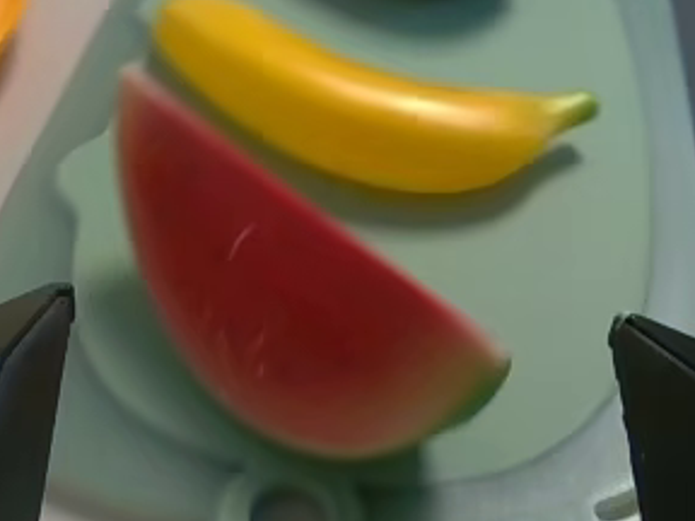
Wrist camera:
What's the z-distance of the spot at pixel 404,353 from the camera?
The camera is 18.6 centimeters from the spot at pixel 404,353.

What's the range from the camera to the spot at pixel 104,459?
It's about 22.9 centimeters away.

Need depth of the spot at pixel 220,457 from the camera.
22.7 centimeters or so.

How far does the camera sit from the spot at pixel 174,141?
22.6 centimeters from the camera.

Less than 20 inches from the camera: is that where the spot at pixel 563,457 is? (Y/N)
Y.

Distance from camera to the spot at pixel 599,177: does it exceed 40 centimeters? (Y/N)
N.

